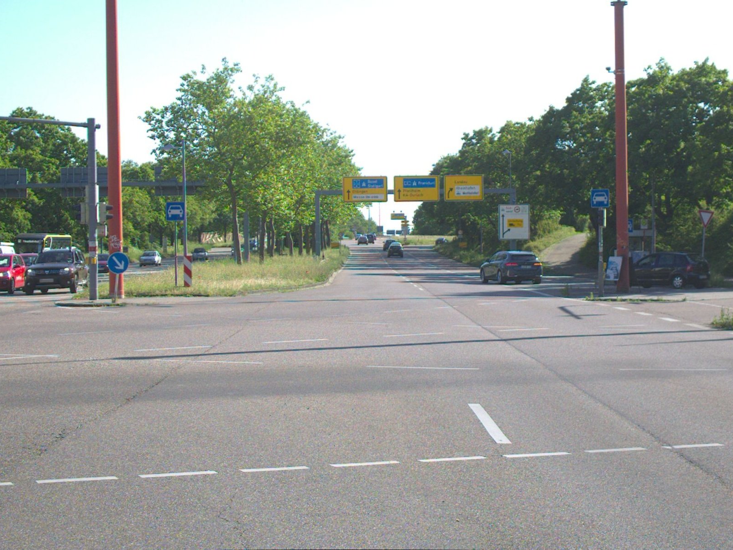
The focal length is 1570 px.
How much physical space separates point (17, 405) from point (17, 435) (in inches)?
92.7

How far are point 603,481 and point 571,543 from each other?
2.34 meters

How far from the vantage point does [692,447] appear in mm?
12541

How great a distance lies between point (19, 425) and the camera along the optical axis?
1373 centimetres

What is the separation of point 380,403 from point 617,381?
12.8 feet

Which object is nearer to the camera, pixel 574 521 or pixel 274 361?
pixel 574 521

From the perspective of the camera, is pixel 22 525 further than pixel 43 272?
No

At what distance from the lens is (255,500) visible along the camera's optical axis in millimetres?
9860

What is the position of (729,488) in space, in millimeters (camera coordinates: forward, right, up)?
(10473, 2409, -1410)

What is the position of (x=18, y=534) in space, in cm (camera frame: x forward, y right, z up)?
(866, -193, -142)

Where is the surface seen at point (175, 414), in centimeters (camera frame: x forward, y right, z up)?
(1461, -178, -129)

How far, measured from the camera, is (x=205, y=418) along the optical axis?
1419 centimetres

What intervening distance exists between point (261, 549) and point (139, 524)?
1.08m

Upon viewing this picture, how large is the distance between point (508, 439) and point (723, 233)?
67.3 meters

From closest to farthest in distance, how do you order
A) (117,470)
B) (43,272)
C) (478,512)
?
1. (478,512)
2. (117,470)
3. (43,272)

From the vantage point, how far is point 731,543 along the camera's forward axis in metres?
8.47

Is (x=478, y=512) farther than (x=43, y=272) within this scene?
No

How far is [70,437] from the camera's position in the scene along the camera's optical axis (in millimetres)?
12894

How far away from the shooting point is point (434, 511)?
9.51m

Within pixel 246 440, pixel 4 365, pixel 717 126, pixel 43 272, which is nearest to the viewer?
pixel 246 440

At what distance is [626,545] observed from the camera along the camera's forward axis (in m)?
8.41

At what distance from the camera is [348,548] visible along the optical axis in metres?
8.29

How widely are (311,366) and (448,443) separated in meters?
7.85
